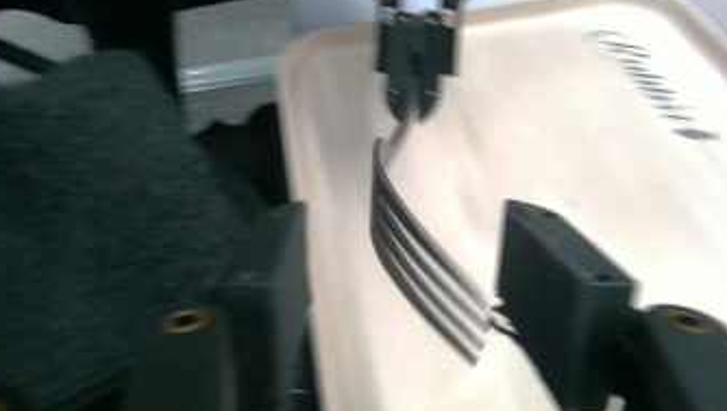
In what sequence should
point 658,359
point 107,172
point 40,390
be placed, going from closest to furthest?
point 658,359 < point 40,390 < point 107,172

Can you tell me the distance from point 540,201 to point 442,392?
0.351 feet

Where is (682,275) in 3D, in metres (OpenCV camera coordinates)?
(0.141, 0.031, 0.208)

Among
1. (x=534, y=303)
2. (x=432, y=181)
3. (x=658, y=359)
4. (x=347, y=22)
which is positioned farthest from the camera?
(x=347, y=22)

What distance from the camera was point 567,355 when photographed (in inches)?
2.99

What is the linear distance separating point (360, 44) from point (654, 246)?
8.09 inches

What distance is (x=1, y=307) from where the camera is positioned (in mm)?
191

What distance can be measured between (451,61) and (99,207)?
163 mm

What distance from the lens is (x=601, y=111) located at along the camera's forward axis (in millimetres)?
268

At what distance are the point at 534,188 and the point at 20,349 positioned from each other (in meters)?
0.239

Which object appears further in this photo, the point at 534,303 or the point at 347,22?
the point at 347,22

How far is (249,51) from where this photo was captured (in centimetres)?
157.3

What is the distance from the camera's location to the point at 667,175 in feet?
0.787

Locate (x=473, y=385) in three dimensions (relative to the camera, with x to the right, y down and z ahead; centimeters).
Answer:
(4.3, 7.1, 18.5)

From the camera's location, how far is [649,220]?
0.737 ft

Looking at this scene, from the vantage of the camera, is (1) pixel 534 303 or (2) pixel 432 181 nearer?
(1) pixel 534 303

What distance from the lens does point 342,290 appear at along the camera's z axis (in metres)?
0.211

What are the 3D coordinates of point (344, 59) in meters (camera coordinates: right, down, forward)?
(-0.012, -0.093, 0.303)

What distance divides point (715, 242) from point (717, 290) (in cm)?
2.5

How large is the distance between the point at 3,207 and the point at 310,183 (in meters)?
0.136

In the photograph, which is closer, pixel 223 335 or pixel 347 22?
pixel 223 335

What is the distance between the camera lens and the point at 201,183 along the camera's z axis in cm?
21.8

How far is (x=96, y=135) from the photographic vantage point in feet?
0.729
